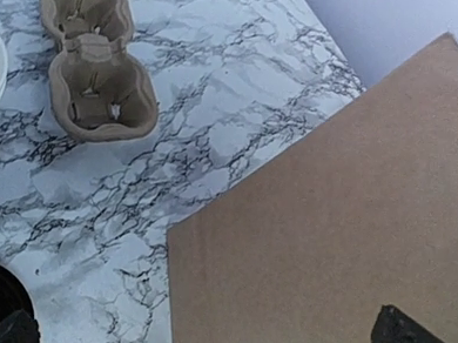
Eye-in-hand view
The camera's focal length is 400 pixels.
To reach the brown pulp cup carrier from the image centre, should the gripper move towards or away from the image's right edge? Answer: away from
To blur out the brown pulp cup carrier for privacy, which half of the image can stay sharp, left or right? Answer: right
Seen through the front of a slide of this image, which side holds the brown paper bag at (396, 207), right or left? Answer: right
